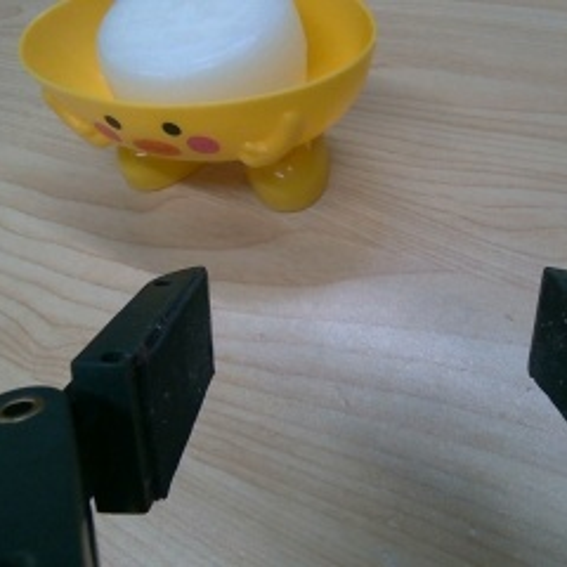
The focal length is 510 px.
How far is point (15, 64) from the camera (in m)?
0.275
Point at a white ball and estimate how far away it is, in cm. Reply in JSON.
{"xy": [185, 50], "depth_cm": 14.8}
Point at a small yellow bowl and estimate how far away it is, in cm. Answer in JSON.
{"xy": [258, 131], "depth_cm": 15.2}
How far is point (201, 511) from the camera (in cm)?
14.1
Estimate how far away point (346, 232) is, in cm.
18.3
